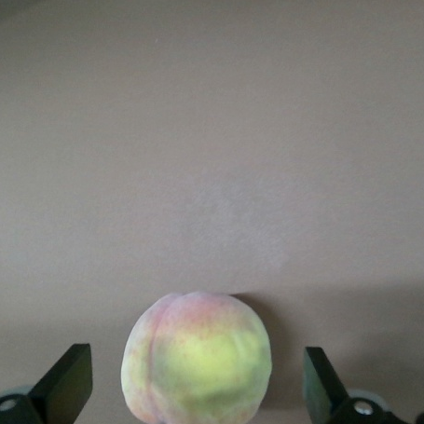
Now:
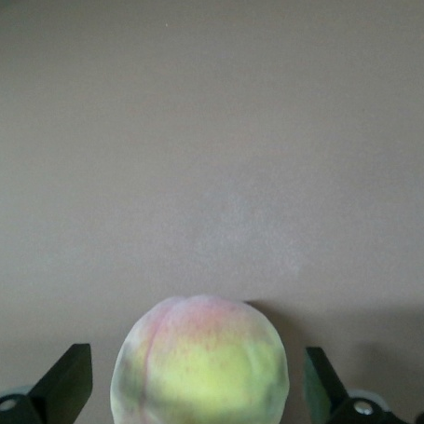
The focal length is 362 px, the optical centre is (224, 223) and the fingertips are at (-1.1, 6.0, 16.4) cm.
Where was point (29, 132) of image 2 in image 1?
[30, 141]
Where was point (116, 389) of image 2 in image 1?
[126, 373]
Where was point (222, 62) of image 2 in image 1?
[210, 77]
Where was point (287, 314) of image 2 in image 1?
[271, 304]
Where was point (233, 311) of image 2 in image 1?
[222, 306]
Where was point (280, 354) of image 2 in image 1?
[263, 340]
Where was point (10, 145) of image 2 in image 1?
[12, 154]
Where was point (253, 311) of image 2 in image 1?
[240, 304]
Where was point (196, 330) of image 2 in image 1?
[192, 323]
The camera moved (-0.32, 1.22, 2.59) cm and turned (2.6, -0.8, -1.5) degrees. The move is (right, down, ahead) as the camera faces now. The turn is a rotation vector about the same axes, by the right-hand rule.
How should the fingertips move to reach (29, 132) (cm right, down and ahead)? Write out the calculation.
Same point in image 1: (30, 141)
Lens distortion: small
Without the rotation = (30, 141) rotated by (-2.6, 0.8, 1.5) degrees = (40, 154)
Shift in y = 154 − 132 = 22 px
Pixels from centre = 154 − 223 = -69 px
Depth = (focal length × move down − pixels from centre × move ahead) / shift = (362 × 1.22 − (-69) × 2.59) / 22 = (441.64 − (-178.71)) / 22 = 620.35 / 22 = 28.2 cm
Right of the camera = (x − centre x) × depth / focal length = (29 − 224) × 28.2 / 362 = -15.2 cm
Down from the camera = (y − centre y) × depth / focal length = (132 − 223) × 28.2 / 362 = -7.1 cm
From the fingertips = (right, down, depth) − fingertips = (-15.2, -7.1, 28.2) − (-1.1, 6.0, 16.4) = (-14.1, -13.1, 11.8) cm
Would closing now pinch that exact spot? no
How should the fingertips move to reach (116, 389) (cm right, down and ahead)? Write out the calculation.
Same point in image 1: (126, 373)
Lens distortion: small
Without the rotation = (126, 373) rotated by (-2.6, 0.8, 1.5) degrees = (125, 389)
Shift in x = 125 − 116 = 9 px, too small to triangulate
Depth ≈ 15.0 cm
Right of the camera = (x − centre x) × depth / focal length = (116 − 224) × 15.0 / 362 = -4.5 cm
Down from the camera = (y − centre y) × depth / focal length = (389 − 223) × 15.0 / 362 = 6.9 cm
From the fingertips = (right, down, depth) − fingertips = (-4.5, 6.9, 15.0) − (-1.1, 6.0, 16.4) = (-3.4, 0.9, -1.4) cm
Would closing now pinch that exact spot? maybe
